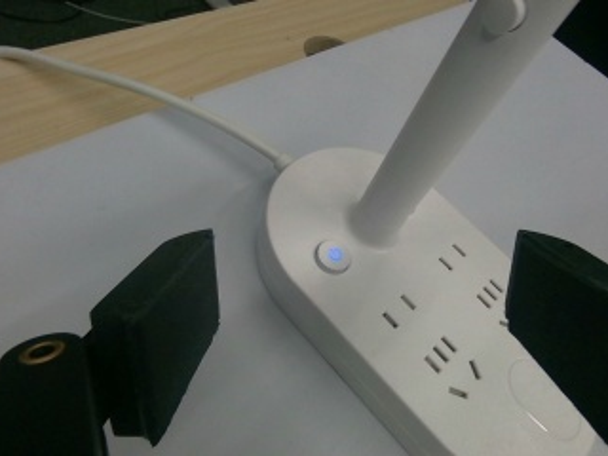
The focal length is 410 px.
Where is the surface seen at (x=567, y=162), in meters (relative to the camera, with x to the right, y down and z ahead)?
(0.210, -0.052, 0.317)

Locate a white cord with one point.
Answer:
(128,84)

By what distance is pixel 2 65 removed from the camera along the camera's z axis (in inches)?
10.16

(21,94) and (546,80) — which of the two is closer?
(21,94)

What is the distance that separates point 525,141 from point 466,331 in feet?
0.690

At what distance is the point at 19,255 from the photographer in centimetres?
18.0

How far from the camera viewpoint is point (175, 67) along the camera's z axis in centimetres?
29.9

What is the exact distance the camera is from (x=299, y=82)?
288 millimetres

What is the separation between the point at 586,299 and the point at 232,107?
22.9 centimetres

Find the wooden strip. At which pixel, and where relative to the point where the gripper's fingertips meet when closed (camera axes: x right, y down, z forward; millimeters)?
(65, 94), offset (-161, -89, 145)

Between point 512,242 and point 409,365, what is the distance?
138mm

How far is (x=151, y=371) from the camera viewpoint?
6.9 cm

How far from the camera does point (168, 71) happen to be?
0.967 ft

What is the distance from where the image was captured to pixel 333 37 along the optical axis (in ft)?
1.209

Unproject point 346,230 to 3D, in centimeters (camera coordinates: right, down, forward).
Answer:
(2.0, 0.1, 18.8)

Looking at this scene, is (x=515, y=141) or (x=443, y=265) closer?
(x=443, y=265)

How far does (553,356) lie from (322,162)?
14.6 cm

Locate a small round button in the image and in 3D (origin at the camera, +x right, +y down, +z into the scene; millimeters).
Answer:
(331, 255), at (12, 12, 178)

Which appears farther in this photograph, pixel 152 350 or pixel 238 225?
pixel 238 225

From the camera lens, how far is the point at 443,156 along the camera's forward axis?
0.462 feet
